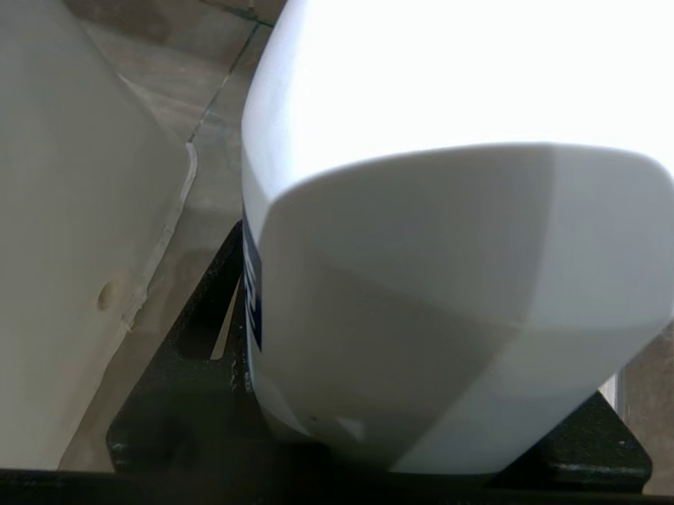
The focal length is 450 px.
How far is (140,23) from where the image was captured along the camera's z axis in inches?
15.31

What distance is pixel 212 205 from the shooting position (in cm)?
33.4

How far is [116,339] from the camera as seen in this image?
27.9 cm

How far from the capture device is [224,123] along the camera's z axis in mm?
370

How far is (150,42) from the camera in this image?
38.1 cm

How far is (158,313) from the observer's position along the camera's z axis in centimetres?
29.2

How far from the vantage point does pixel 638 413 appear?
0.910ft
